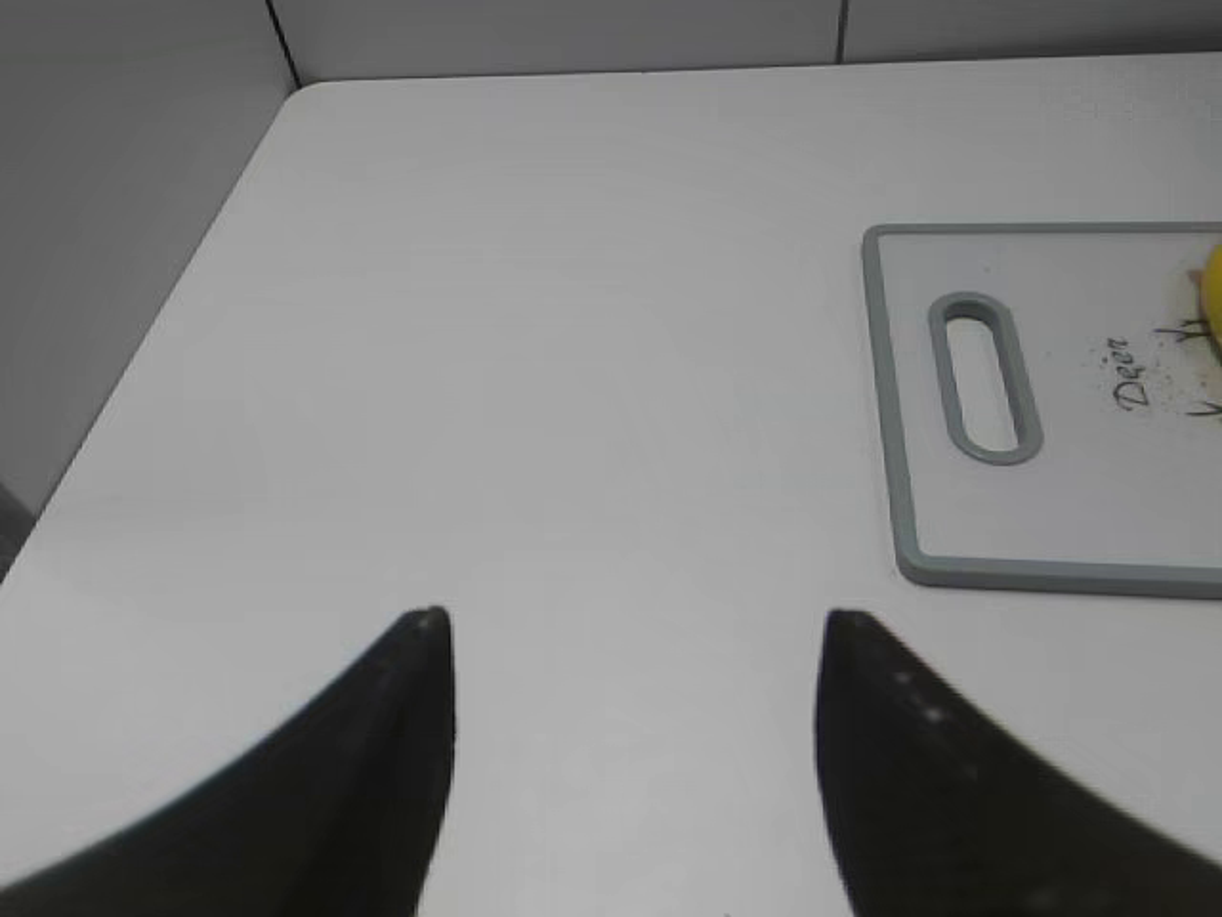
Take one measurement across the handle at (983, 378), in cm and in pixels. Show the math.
Actual size ≈ 4.1 cm
Endpoints: (941, 389), (1024, 368)
Apparent size = √((1024 - 941)² + (389 - 368)²) = 86 px
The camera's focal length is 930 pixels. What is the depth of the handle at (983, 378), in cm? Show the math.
Distance = focal length · actual size / apparent size = 930 · 4.1 / 86 = 44.3 cm
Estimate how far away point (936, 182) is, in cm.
55.5
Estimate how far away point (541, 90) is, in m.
0.667
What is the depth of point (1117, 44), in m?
0.635
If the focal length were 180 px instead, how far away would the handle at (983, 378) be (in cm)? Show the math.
Distance = focal length · actual size / apparent size = 180 · 4.1 / 86 = 8.6 cm
